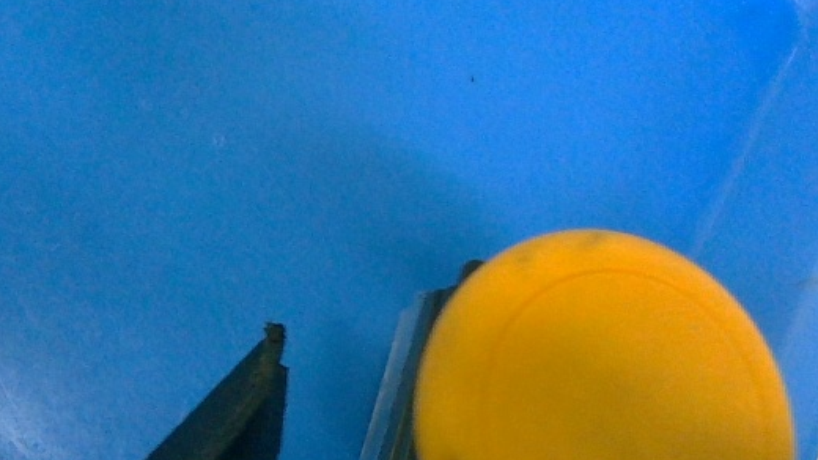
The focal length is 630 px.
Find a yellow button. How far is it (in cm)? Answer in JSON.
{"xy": [607, 434], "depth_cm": 6.4}
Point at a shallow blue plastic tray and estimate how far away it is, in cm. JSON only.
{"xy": [211, 82], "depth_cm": 14.4}
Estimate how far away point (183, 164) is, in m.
0.138
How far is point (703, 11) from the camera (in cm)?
17.6
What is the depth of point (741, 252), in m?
0.149
